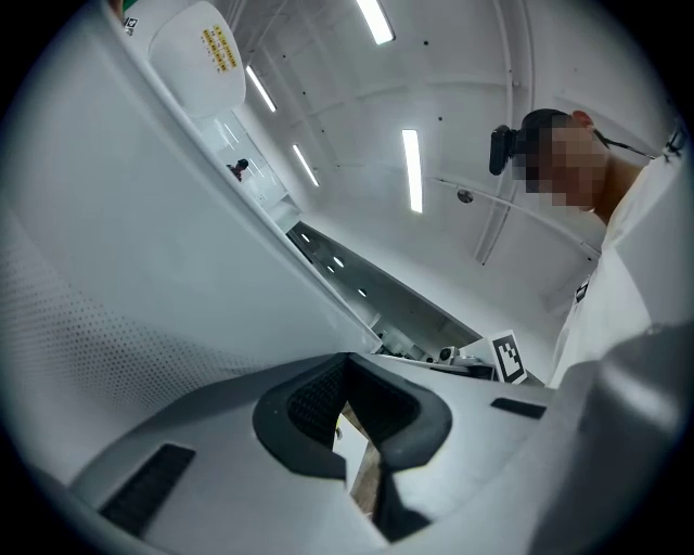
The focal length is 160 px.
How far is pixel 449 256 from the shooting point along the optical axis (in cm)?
304.4

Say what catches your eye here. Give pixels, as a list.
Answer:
- dotted door panel [119,293]

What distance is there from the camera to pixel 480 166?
168.1cm

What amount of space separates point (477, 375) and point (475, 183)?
2.982 meters

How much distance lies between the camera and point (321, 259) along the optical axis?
19.912 feet

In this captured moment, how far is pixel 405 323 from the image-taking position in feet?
18.259

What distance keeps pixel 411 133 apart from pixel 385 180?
78.99 inches

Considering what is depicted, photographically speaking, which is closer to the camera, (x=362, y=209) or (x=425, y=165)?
(x=425, y=165)

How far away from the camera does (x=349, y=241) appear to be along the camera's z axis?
13.500 ft

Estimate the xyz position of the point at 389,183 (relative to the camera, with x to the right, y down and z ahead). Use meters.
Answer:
(0.971, -2.024, 3.293)

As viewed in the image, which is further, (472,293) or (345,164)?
(345,164)

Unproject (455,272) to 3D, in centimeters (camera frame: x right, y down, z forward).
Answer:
(218.0, -4.8, 289.8)

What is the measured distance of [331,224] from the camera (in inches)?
179.65

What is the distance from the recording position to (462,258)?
114.96 inches

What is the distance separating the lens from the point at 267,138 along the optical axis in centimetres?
350.6

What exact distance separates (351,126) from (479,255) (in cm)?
368.1

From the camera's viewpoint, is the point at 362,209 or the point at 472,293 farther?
the point at 362,209

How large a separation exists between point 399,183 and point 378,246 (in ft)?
4.788
